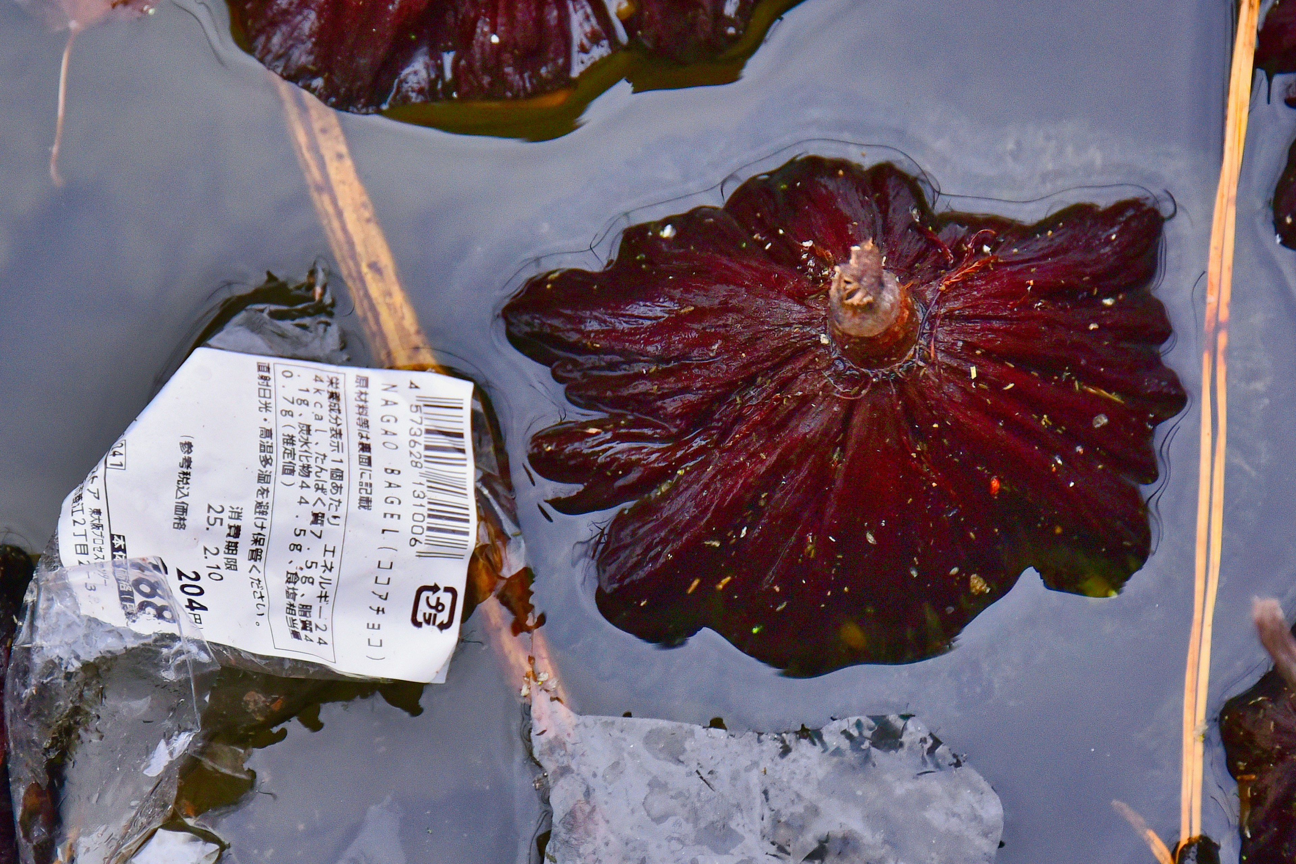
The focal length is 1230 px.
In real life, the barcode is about 3.0 centimeters long.
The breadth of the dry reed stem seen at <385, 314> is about 1.0 centimeters.
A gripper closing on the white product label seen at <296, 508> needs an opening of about 5.4 centimeters.
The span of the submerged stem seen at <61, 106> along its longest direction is 3.1 centimeters.
